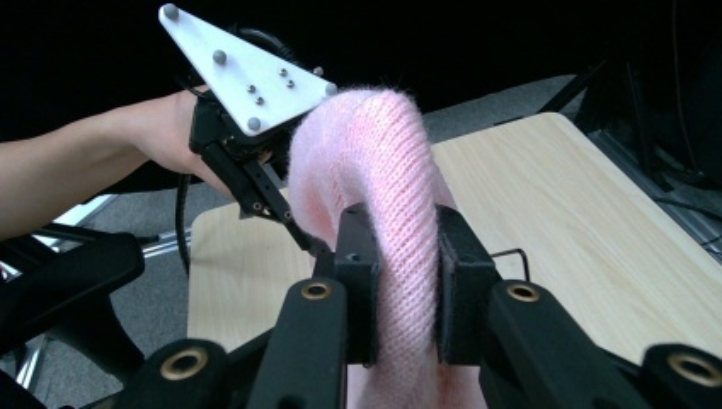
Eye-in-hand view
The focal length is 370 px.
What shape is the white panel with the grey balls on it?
Roughly a triangle
Which is at a greater distance from the camera, point (91, 109) or the knit at pixel (395, 247)? Tell me briefly.
Looks like point (91, 109).
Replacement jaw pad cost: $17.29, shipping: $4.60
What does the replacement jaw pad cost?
The replacement jaw pad costs $17.29.
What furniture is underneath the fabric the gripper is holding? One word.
Table
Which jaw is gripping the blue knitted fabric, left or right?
The knitted fabric is pink, not blue, and it's held between both jaws.
